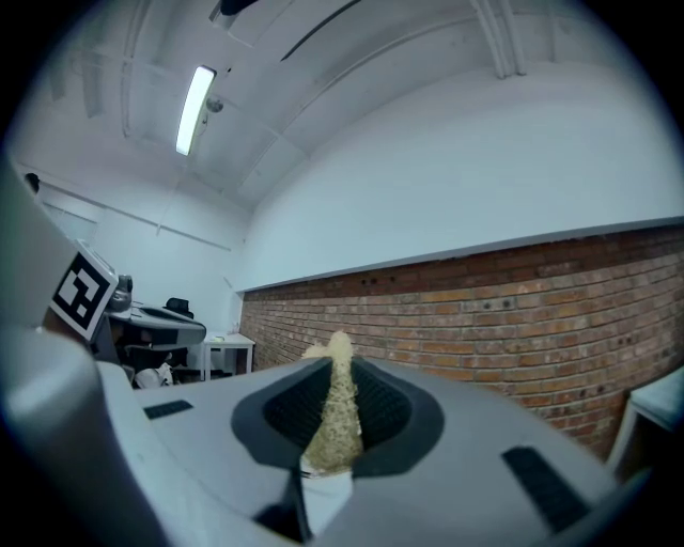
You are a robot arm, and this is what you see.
the spot at pixel column 253, row 188 distance from lens: 2.37 metres
the spot at pixel column 253, row 188–the spot at pixel column 367, row 291 distance: 2.71 metres
depth of the spot at pixel column 367, row 291: 0.95 metres
the spot at pixel column 344, row 324 range from camera: 1.00 metres
the spot at pixel column 283, row 151 observed depth: 1.73 metres
viewer distance to the spot at pixel column 372, row 246: 0.83 metres
